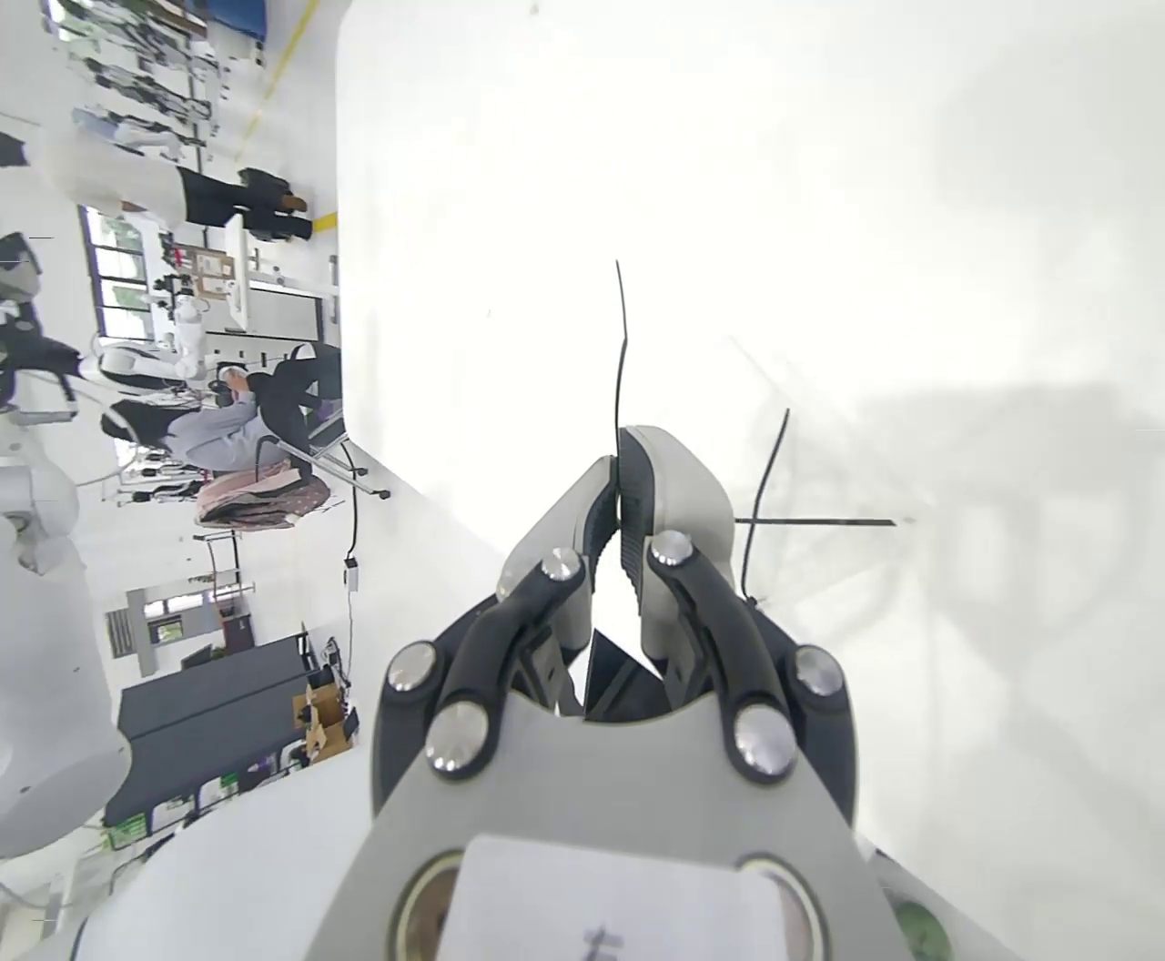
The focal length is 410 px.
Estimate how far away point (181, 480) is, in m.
3.817
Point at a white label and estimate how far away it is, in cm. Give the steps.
Pixel: (523, 899)
Opposite edges: (453, 898), (779, 898)
Size in the image = 779 - 453 = 326 px
Actual size: about 3.6 cm
Depth = focal length * actual size / size in the image = 410 * 3.6 / 326 = 4.5 cm
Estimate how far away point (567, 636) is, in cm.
8.4
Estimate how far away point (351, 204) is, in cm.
58.2
